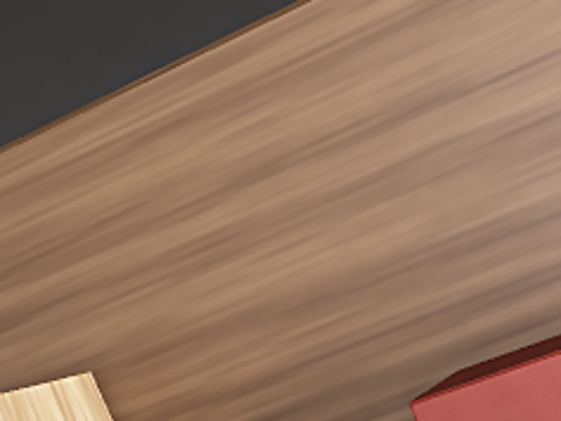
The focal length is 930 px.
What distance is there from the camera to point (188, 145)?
169mm

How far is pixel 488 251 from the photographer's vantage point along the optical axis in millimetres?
147

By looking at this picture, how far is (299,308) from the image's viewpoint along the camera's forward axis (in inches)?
6.30

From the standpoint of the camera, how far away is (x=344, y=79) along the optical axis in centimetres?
15.7

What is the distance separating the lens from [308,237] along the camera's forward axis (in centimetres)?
15.9

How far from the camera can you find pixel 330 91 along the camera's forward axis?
158 mm

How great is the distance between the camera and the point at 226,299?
0.166 metres
